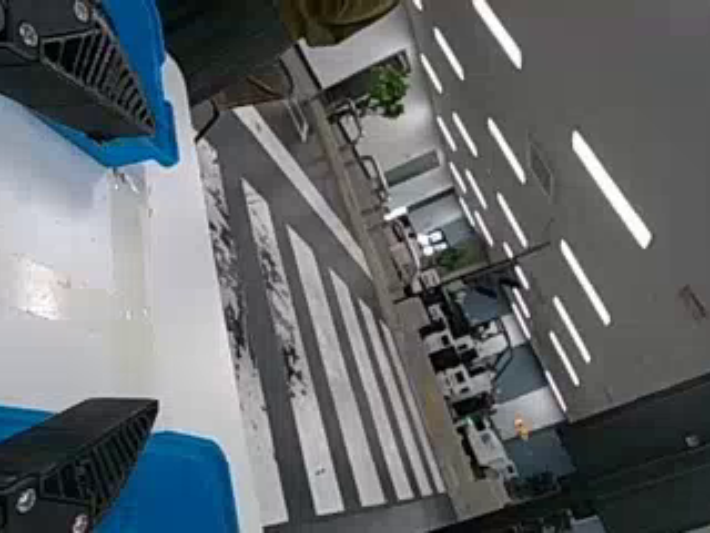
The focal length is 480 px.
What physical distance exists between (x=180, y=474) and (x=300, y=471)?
2249mm

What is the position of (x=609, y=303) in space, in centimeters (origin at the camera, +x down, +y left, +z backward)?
(43.2, -298.9, -582.0)

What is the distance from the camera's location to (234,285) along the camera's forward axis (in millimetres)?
2594

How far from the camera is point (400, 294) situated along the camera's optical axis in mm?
7514

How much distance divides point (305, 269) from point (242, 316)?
1495 millimetres

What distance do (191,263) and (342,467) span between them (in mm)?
2688

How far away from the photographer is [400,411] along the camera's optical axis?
5.30 m

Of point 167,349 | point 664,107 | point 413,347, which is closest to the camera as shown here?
point 167,349

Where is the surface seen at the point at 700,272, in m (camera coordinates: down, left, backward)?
(0.040, -2.529, -3.644)

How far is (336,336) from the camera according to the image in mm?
4069

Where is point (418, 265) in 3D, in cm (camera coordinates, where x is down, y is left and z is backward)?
(-1.9, -99.6, -778.3)

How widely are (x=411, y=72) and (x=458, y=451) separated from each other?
18.467 ft

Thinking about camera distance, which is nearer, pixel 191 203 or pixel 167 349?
pixel 167 349

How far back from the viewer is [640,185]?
155.41 inches

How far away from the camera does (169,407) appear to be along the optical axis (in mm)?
474

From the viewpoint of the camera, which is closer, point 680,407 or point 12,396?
point 12,396

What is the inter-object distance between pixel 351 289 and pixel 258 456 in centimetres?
342.8

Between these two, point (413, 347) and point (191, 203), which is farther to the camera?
point (413, 347)

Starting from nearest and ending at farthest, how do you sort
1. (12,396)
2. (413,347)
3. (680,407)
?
(12,396) → (680,407) → (413,347)

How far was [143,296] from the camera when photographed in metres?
0.51

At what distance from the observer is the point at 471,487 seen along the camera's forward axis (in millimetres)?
6522

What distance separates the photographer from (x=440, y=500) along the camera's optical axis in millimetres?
5368

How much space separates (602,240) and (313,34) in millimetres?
4615
